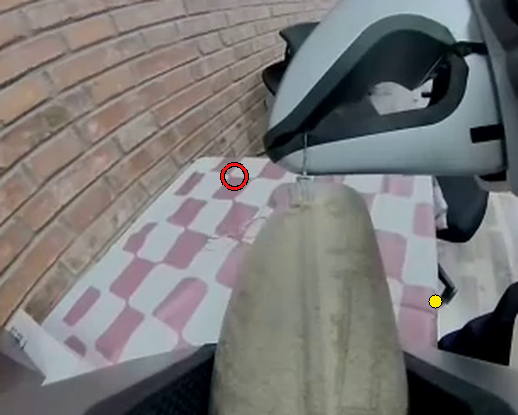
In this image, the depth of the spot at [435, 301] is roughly 0.276 meters.
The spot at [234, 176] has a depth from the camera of 0.611 meters.
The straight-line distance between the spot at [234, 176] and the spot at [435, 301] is 0.481 meters.
